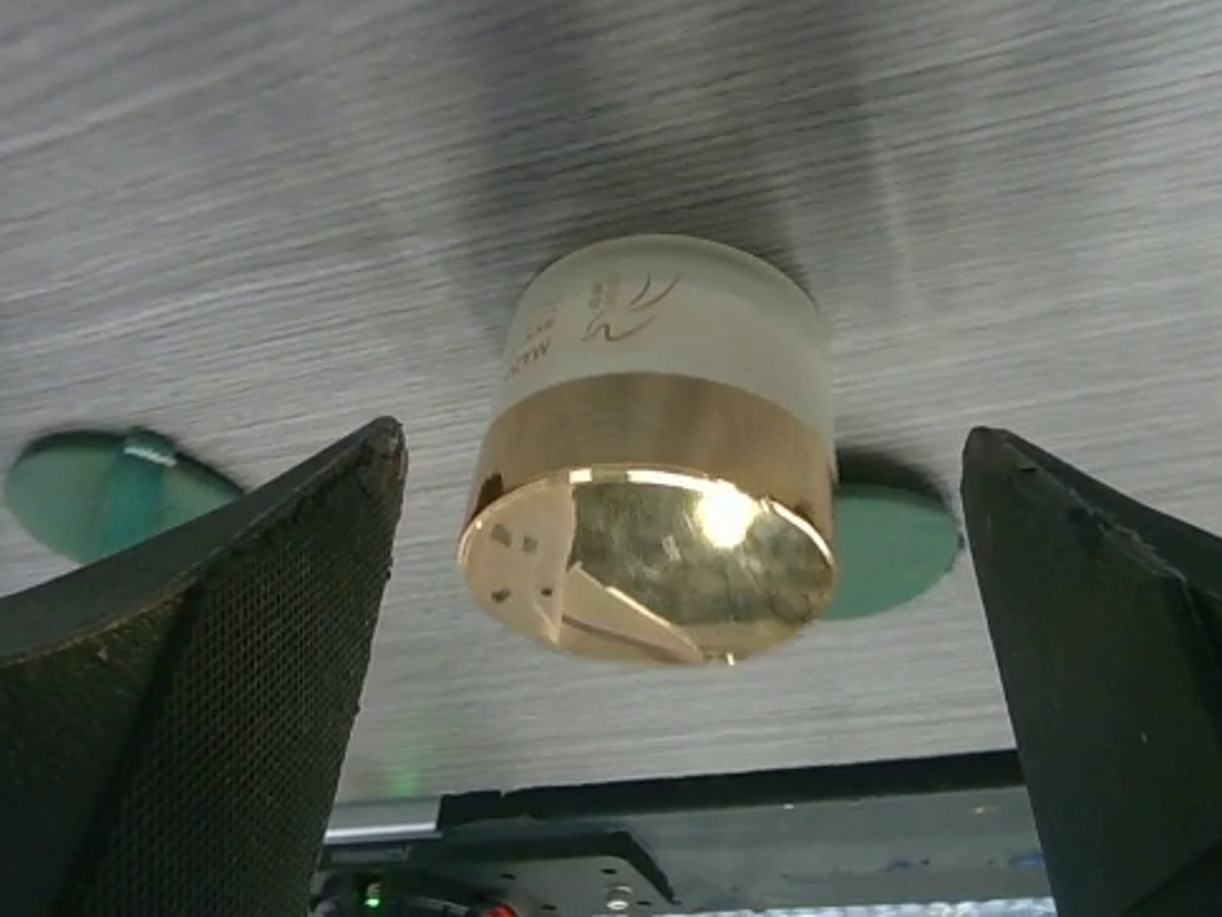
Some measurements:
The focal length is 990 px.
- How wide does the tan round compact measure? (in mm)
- 51 mm
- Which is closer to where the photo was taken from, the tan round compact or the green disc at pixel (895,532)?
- the tan round compact
